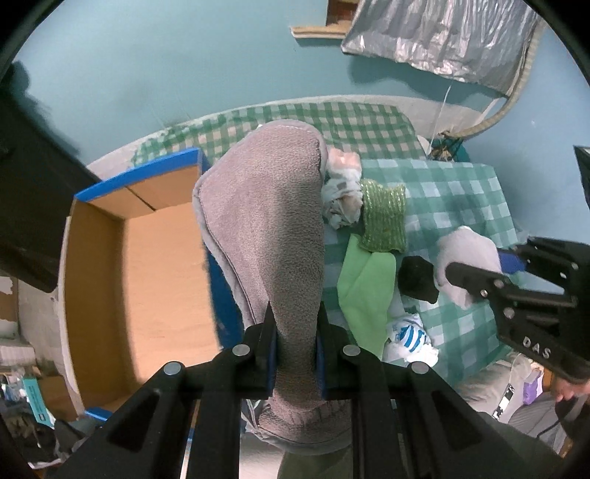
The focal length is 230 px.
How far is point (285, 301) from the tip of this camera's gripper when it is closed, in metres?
0.040

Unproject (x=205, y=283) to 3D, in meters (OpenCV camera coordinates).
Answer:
(-0.120, 0.048, 0.289)

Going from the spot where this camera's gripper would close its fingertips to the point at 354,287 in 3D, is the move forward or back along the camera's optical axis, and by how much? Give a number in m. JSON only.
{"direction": "forward", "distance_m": 0.154}

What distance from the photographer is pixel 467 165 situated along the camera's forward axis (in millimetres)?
349

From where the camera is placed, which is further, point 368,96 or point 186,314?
point 368,96

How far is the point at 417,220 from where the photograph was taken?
318mm

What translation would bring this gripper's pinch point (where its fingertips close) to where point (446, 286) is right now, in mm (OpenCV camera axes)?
(122, -5, 17)

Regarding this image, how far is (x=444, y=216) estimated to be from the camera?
32.1 centimetres

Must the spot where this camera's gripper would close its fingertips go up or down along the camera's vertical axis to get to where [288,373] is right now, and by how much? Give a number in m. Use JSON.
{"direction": "down", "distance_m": 0.021}

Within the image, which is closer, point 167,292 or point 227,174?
point 227,174

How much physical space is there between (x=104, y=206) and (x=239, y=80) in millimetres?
632

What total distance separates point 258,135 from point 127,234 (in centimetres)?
31.6

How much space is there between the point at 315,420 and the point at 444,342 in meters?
0.284

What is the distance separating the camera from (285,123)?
128 mm

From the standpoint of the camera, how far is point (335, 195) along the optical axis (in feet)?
0.927

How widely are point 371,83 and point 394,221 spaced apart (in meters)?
0.746

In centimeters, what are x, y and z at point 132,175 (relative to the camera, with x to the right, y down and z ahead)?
(-20.3, -9.1, 22.1)

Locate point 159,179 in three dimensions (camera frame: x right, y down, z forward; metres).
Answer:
(-0.174, -0.089, 0.248)

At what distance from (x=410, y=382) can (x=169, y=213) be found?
1.192 ft

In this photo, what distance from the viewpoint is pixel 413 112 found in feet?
2.777

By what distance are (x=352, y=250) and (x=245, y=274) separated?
0.645ft

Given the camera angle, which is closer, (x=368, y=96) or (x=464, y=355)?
(x=464, y=355)

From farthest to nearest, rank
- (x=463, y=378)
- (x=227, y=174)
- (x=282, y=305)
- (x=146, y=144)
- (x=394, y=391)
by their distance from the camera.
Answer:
1. (x=146, y=144)
2. (x=463, y=378)
3. (x=227, y=174)
4. (x=282, y=305)
5. (x=394, y=391)

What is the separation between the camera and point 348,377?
67 mm

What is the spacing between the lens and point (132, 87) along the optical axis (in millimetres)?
468

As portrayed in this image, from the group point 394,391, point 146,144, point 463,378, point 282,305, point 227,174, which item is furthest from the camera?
point 146,144

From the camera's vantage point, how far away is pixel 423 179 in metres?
0.338
